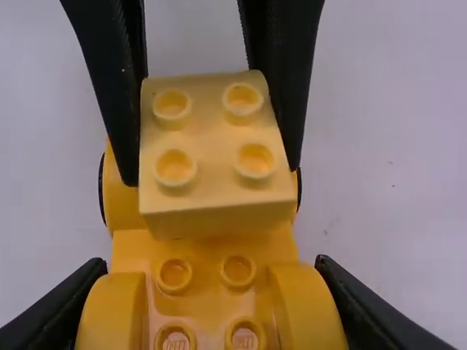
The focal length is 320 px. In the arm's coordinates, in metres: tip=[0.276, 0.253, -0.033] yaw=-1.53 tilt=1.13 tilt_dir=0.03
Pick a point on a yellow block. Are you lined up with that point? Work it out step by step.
Yellow block: pixel (215, 176)
Where the gripper would land if lowered vertically: (209, 275)
Gap right in the image ≈ 0.001 m
Gap up in the image ≈ 0.009 m
Image right, in the arm's axes = (cos(yaw), sin(yaw)) = (cos(-1.53), sin(-1.53)) = (0.041, -0.999)
Image up, in the arm's axes = (-sin(yaw), cos(yaw)) = (0.999, 0.041)
Move = gap right × image right + gap up × image up = 0.001 × (0.041, -0.999) + 0.009 × (0.999, 0.041) = (0.009, -0.001) m
Goal = tip + move = (0.276, 0.253) + (0.009, -0.001) = (0.285, 0.252) m
Length of the move = √(0.009² + (-0.001)²) = 0.009 m
Lined up (within 0.02 m)? 0.009 < 0.02, so yes
